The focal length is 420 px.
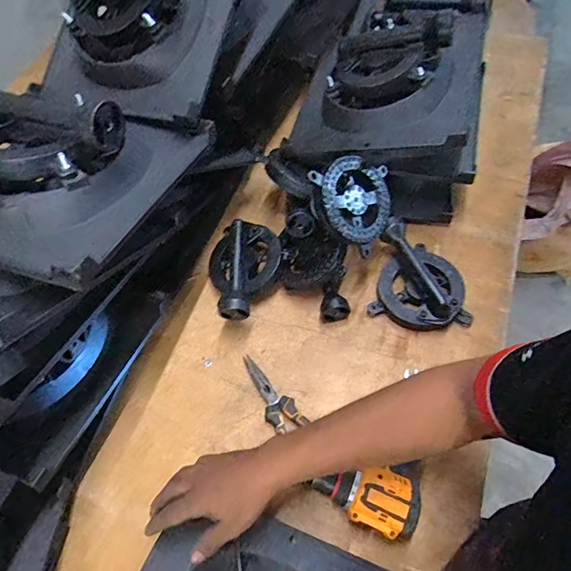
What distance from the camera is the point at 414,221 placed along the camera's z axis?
74.2 cm

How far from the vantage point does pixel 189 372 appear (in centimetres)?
65.9

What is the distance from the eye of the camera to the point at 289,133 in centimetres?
71.9

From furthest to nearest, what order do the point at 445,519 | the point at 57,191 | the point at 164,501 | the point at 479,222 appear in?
the point at 479,222, the point at 445,519, the point at 164,501, the point at 57,191

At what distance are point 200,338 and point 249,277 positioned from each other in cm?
12.9

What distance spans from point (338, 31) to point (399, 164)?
11.95 inches

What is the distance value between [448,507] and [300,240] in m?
0.432

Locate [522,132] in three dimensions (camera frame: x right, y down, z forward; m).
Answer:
(0.507, -0.328, 0.893)

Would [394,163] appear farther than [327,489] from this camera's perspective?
Yes

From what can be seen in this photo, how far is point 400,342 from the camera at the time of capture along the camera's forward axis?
0.651 m

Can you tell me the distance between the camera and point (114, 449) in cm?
60.9

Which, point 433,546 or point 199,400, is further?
point 199,400

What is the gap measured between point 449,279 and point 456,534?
1.185 feet

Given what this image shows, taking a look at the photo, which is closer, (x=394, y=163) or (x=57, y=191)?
(x=57, y=191)

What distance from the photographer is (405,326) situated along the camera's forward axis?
25.87 inches

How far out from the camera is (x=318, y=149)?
710mm

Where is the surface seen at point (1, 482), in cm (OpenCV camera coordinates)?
(-30.7, 21.3, 45.1)

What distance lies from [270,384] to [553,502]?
15.46 inches

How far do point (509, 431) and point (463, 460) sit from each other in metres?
0.247

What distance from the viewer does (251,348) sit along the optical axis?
66.3 cm

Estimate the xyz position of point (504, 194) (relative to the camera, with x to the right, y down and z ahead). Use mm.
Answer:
(410, -170, 781)

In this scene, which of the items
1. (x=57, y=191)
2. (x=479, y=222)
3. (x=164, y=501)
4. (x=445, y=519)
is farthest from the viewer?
(x=479, y=222)

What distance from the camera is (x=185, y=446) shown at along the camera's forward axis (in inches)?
24.14
